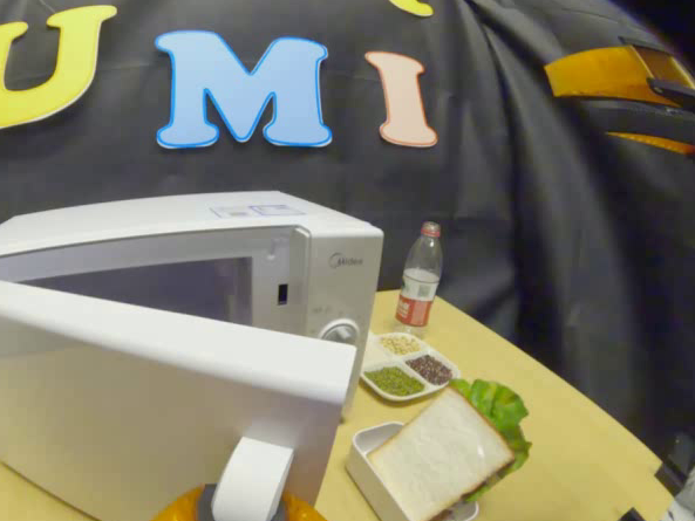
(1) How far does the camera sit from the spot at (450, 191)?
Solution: Approx. 959 mm.
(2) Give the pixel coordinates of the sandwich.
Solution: (445, 454)
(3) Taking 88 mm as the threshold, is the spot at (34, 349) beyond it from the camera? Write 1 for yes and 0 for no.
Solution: 1
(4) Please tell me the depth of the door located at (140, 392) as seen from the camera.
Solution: Approx. 127 mm.
